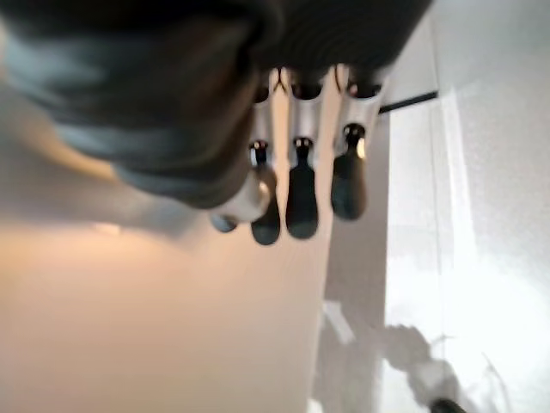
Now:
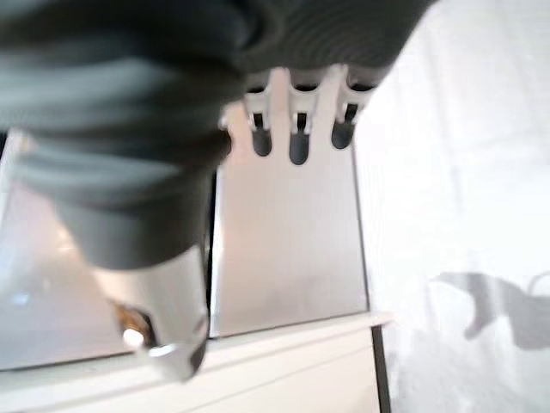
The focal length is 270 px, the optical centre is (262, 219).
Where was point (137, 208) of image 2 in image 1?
on the gripper
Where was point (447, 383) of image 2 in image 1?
out of view
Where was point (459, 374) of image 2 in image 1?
out of view
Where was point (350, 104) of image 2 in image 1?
on the gripper
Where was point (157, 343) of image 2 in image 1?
on the gripper
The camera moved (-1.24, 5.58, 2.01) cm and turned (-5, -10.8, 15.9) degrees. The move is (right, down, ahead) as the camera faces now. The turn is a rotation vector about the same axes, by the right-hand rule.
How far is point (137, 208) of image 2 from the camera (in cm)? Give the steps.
In image 1: it moves with the camera, so can't triangulate
Depth by eye ≈ 6.7 cm
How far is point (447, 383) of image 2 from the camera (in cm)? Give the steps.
In image 1: out of view, so can't triangulate
Depth by eye ≈ 71.2 cm
